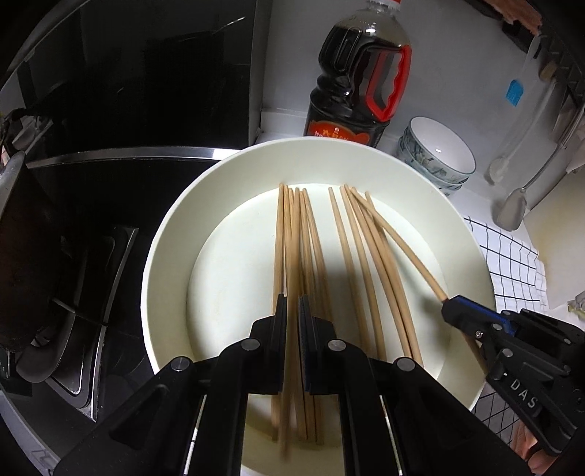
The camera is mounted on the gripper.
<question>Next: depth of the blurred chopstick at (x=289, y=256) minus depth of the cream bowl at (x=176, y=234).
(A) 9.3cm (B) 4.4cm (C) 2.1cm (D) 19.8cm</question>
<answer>B</answer>
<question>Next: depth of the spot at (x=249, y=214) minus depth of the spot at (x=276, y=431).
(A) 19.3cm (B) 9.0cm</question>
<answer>B</answer>
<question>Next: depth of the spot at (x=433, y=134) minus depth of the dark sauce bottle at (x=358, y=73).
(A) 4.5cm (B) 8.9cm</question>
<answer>B</answer>
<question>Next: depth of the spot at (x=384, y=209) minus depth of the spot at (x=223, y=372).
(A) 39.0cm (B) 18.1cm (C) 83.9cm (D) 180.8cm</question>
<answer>B</answer>
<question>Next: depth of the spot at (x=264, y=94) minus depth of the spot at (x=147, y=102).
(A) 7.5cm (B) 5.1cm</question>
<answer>A</answer>
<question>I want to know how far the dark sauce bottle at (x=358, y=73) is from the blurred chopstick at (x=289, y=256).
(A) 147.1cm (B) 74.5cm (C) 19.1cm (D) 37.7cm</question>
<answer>C</answer>
